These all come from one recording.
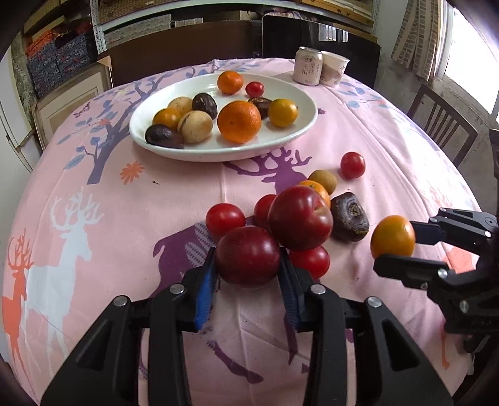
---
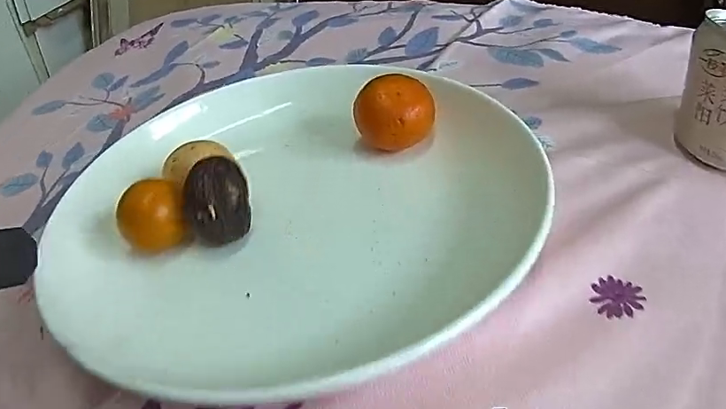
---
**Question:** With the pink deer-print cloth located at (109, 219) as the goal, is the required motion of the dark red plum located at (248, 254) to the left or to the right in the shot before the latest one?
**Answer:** left

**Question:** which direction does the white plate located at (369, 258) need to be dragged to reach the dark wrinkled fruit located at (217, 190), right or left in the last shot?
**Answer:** left

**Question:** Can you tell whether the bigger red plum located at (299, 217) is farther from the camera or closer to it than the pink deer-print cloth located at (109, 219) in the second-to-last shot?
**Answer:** closer

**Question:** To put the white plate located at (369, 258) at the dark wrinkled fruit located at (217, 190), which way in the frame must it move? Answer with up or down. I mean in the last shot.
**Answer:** up

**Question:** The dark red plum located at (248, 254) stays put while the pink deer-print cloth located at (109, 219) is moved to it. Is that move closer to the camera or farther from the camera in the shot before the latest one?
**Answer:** closer

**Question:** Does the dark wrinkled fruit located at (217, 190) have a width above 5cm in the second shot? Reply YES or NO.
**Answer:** NO

